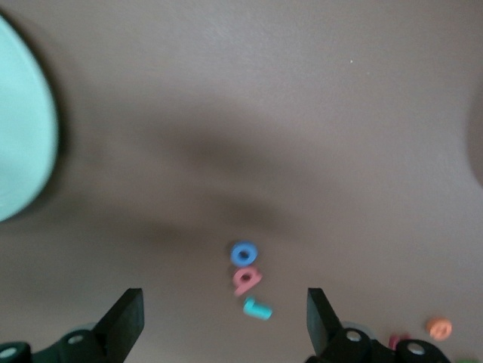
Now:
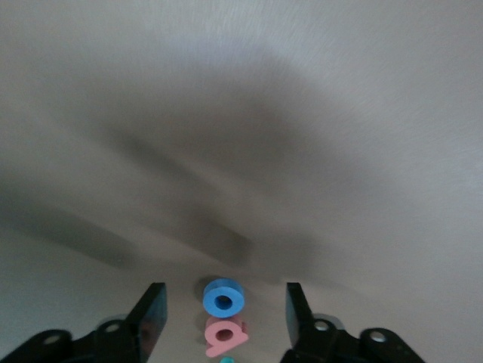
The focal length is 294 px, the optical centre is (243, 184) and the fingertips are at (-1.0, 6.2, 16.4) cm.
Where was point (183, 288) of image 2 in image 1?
[217, 249]
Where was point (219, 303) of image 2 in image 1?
[240, 257]
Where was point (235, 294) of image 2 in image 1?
[251, 249]
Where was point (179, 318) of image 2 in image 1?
[216, 270]
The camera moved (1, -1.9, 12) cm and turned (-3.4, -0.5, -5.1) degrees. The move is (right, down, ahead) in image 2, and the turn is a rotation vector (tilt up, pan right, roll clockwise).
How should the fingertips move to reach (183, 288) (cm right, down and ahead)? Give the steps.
In image 1: (217, 249)
Lens distortion: small
Without the rotation = (217, 249) rotated by (3.4, 0.5, 5.1) degrees = (215, 228)
Shift in y = 228 - 288 = -60 px
Pixels from centre = 228 - 184 = 44 px
Depth = (focal length × move down - pixels from centre × move ahead) / shift = (294 × (-1.9) - 44 × 12) / (-60) = (-558.6 - 528) / (-60) = -1086.6 / (-60) = 18.1 cm
Right of the camera = (x - centre x) × depth / focal length = (183 - 243) × 18.1 / 294 = -3.7 cm
Down from the camera = (y - centre y) × depth / focal length = (288 - 184) × 18.1 / 294 = 6.4 cm
From the fingertips = (right, down, depth) - fingertips = (-3.7, 6.4, 18.1) - (-1.0, 6.2, 16.4) = (-2.7, 0.2, 1.7) cm
Between the fingers? no
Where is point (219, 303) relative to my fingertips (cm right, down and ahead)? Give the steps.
In image 1: (240, 257)
Lens distortion: small
Without the rotation = (240, 257) rotated by (3.4, 0.5, 5.1) degrees = (237, 238)
Shift in y = 238 - 303 = -65 px
Pixels from centre = 238 - 184 = 54 px
Depth = (focal length × move down - pixels from centre × move ahead) / shift = (294 × (-1.9) - 54 × 12) / (-65) = (-558.6 - 648) / (-65) = -1206.6 / (-65) = 18.6 cm
Right of the camera = (x - centre x) × depth / focal length = (219 - 243) × 18.6 / 294 = -1.5 cm
Down from the camera = (y - centre y) × depth / focal length = (303 - 184) × 18.6 / 294 = 7.5 cm
From the fingertips = (right, down, depth) - fingertips = (-1.5, 7.5, 18.6) - (-1.0, 6.2, 16.4) = (-0.5, 1.3, 2.2) cm
Between the fingers? no
